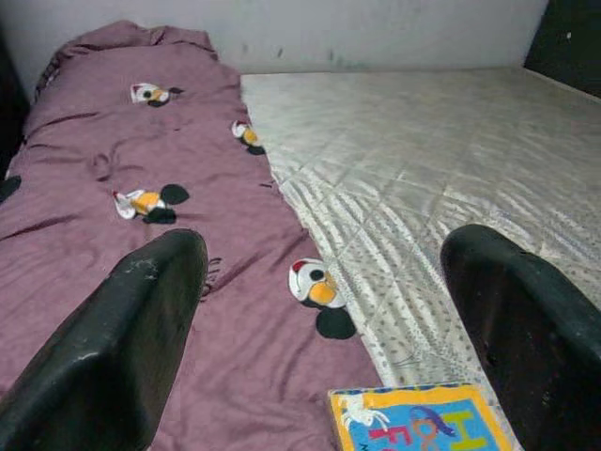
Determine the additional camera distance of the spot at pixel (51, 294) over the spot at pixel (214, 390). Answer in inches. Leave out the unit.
3.8
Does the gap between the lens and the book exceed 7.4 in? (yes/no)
yes
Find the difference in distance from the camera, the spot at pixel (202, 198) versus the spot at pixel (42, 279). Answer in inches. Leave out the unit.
6.1
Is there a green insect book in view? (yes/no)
no
